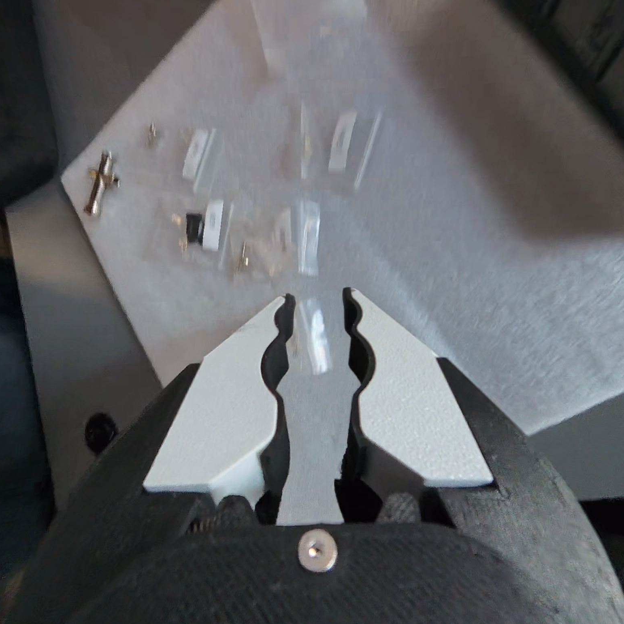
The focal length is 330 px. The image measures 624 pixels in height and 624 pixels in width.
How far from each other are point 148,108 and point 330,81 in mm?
133

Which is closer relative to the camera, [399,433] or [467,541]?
[467,541]

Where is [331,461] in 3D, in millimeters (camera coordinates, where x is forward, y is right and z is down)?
(181, 11, 86)

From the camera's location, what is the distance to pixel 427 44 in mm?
170

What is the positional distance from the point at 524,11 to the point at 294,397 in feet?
0.729

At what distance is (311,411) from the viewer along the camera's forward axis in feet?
0.610

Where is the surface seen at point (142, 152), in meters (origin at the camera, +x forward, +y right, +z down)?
(0.237, -0.118, -0.109)

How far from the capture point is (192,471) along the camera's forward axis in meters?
0.065

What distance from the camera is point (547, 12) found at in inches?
5.71

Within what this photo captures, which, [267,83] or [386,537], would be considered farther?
[267,83]

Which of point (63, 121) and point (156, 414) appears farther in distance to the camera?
point (63, 121)

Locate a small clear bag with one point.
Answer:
(312, 339)

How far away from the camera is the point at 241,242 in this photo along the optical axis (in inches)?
8.12

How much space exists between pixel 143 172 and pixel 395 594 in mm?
268

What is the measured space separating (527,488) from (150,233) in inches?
9.71

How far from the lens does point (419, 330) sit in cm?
16.7

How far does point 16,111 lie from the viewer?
0.260 metres

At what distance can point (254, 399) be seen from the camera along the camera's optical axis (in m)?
0.082
